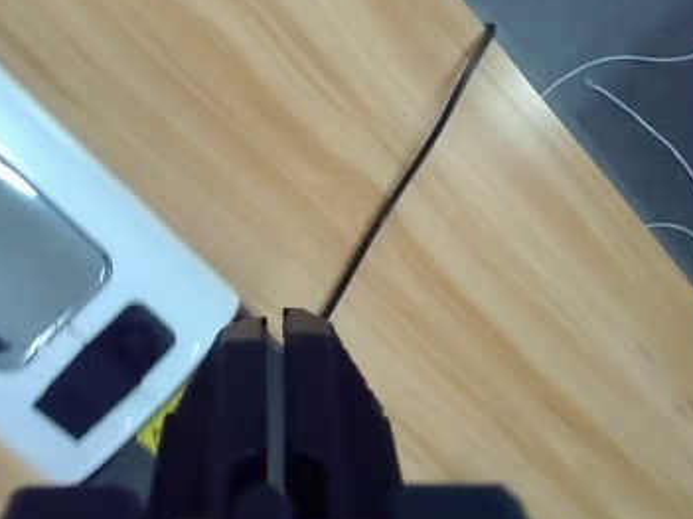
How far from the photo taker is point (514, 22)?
1.444 metres

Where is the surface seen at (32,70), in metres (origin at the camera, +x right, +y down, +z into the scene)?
(-0.203, -0.124, 0.378)

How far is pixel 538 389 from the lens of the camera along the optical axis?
0.493m

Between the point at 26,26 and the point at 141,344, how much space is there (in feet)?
0.991

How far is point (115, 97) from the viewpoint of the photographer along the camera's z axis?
39.6 centimetres

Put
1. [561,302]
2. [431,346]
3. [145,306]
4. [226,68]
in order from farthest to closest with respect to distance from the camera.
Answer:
[561,302] > [431,346] > [226,68] > [145,306]

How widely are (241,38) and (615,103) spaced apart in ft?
4.276

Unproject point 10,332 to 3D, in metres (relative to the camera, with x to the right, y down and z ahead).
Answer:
(-0.103, 0.021, 0.168)

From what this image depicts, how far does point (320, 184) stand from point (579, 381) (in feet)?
0.885

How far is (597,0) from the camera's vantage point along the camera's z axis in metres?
1.530

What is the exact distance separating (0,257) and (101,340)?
0.039 metres

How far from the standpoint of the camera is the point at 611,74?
152.6 cm

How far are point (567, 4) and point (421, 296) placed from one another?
4.158ft

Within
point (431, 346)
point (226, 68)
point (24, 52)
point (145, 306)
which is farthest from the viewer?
point (431, 346)

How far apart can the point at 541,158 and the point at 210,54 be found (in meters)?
0.270

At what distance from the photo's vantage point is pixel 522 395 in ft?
1.598

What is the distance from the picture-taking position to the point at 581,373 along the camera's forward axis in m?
0.508

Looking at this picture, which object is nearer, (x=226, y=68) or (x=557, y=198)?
(x=226, y=68)

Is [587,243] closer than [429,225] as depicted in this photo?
No

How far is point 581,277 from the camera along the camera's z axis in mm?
515

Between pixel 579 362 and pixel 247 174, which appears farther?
pixel 579 362

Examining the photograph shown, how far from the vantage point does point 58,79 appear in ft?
1.257

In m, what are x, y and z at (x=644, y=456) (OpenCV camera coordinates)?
(0.254, 0.170, 0.523)
